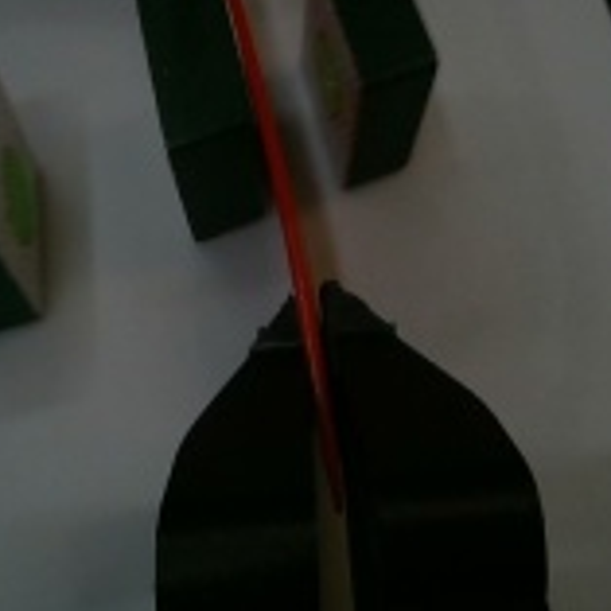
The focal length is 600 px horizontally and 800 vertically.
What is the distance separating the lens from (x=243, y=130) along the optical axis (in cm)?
11.8

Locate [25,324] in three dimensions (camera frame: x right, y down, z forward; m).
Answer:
(-0.065, 0.003, 0.139)

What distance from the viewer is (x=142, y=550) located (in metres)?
0.128

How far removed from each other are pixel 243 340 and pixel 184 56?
5.1 centimetres

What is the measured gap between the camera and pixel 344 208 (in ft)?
0.498

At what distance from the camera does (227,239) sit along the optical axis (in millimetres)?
148

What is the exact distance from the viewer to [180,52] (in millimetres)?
120

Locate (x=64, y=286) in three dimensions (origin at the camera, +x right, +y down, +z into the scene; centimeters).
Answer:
(-5.8, -0.4, 14.2)

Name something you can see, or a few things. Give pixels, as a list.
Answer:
- red knife (258, 110)

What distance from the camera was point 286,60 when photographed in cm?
16.2

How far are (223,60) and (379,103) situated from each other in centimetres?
3.3

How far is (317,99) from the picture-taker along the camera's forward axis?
152 millimetres

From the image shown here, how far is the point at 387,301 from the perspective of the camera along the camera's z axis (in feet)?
0.481
